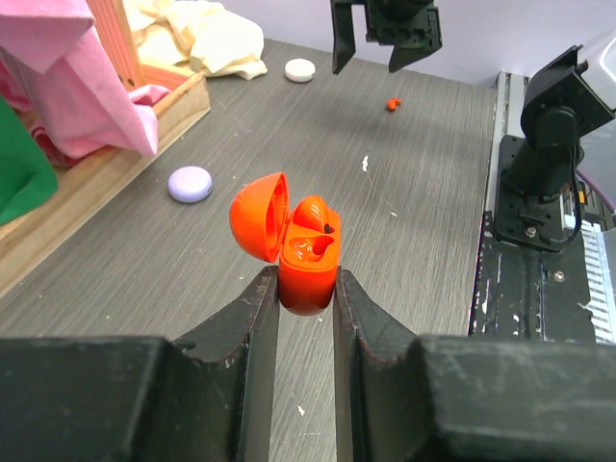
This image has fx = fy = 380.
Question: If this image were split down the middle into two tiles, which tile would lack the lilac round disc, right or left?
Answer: Right

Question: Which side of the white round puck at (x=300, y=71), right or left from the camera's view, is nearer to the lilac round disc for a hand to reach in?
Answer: Left

